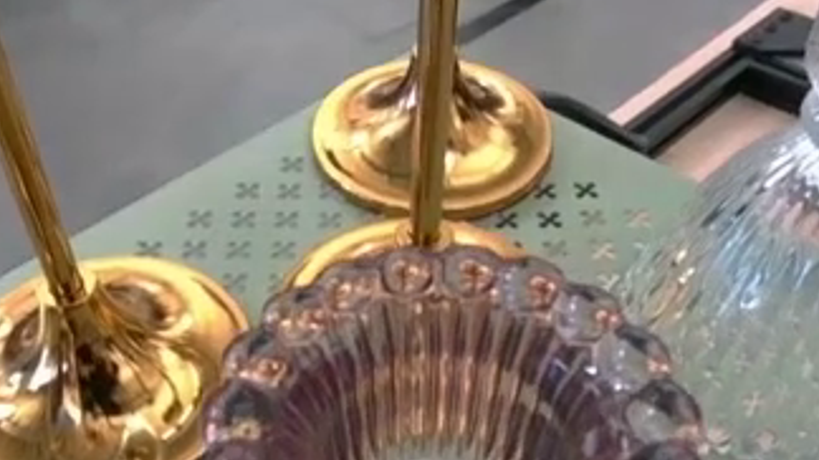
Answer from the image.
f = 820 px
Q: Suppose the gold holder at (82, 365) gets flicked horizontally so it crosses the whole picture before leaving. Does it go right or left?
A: Right
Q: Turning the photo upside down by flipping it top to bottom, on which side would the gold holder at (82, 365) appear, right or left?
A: Left
